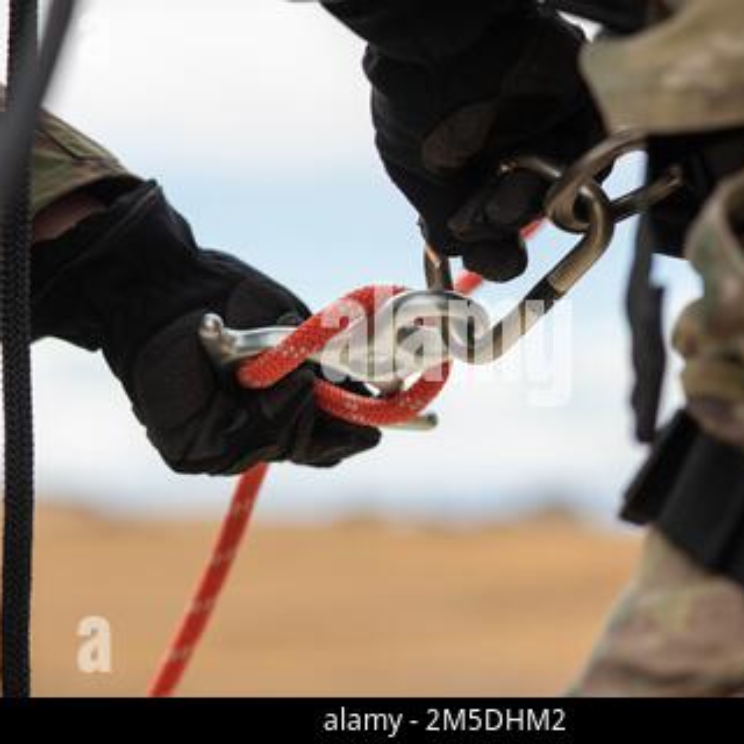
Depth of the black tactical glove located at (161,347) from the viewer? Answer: 1.40 m
